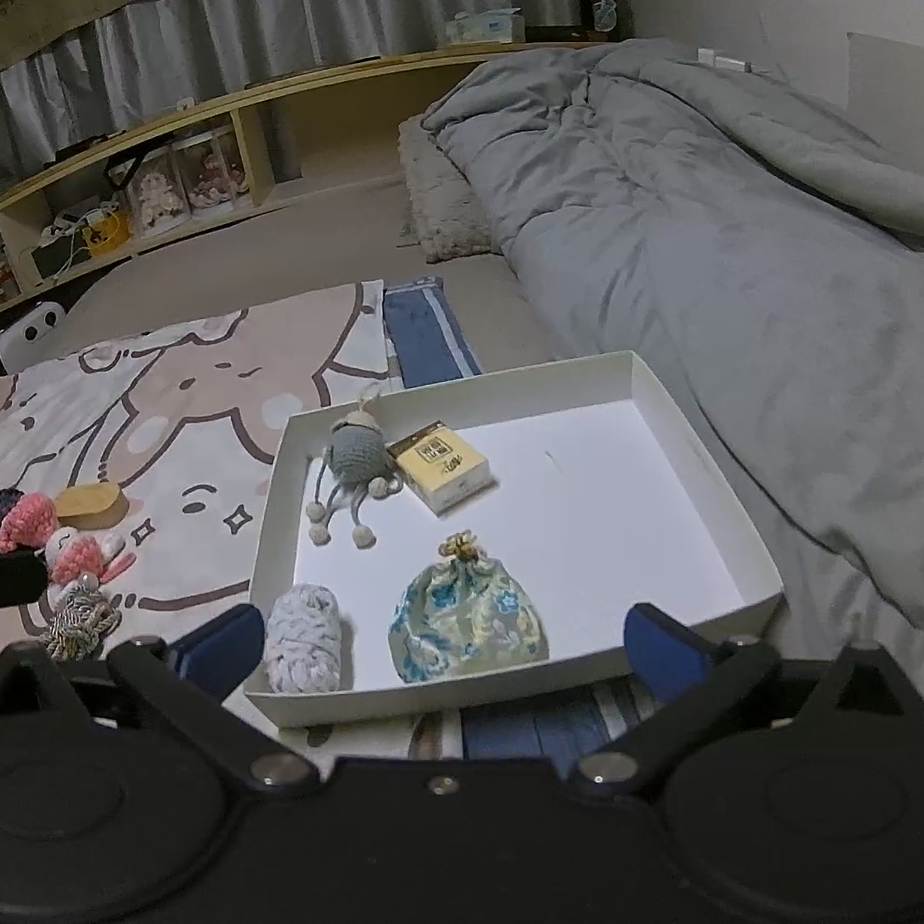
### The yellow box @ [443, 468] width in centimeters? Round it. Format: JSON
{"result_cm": 6}

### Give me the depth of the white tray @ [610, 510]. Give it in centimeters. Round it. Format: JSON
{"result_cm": 41}

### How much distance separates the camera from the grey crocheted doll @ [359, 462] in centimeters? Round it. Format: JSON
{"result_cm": 44}

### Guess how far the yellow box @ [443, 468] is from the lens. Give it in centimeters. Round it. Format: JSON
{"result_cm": 43}

